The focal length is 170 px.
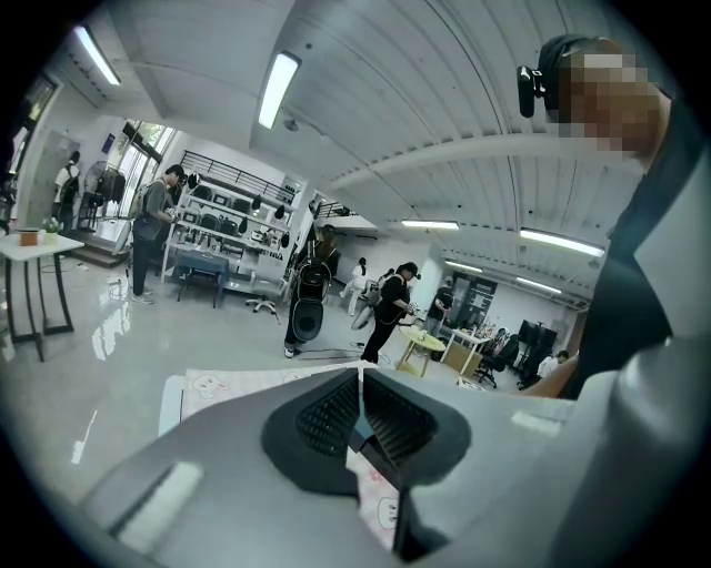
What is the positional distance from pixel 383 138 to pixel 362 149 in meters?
0.443

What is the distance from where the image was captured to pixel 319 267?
1658 millimetres

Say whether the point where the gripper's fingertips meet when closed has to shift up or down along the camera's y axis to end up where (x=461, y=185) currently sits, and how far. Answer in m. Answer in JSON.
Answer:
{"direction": "up", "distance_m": 1.507}

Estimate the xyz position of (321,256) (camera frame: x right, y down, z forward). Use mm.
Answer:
(-375, -306, 1701)

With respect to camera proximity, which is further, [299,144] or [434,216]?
[434,216]

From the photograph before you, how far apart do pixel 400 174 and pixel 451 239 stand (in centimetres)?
241.7

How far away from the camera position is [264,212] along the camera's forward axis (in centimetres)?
732.1

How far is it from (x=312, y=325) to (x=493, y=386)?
148.21 inches

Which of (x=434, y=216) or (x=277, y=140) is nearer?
(x=277, y=140)

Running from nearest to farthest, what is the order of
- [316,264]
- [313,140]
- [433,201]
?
1. [316,264]
2. [313,140]
3. [433,201]

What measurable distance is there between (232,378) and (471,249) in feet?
16.860

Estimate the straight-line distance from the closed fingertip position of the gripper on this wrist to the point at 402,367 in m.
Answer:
2.400

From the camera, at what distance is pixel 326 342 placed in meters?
2.442

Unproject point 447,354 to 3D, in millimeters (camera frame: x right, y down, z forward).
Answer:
(1852, 1421, 3127)

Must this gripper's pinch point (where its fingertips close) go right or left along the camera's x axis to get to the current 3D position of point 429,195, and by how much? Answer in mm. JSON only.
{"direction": "right", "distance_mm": 1236}

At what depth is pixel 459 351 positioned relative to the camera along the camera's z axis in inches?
116.80

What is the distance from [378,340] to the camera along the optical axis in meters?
2.087

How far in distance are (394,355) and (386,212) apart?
332.2 centimetres

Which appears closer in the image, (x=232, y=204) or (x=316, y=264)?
(x=316, y=264)

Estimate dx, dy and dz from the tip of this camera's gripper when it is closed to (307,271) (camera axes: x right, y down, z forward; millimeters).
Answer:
(-512, -204, 1517)

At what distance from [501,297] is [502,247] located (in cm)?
205.6

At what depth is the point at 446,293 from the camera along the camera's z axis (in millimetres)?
2933

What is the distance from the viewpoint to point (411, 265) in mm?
2178

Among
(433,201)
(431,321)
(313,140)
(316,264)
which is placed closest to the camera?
(316,264)

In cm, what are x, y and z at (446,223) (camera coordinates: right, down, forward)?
(146.4, -104.9, 252.2)

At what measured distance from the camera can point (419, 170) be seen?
208.6 centimetres

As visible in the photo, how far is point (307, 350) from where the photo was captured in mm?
2064
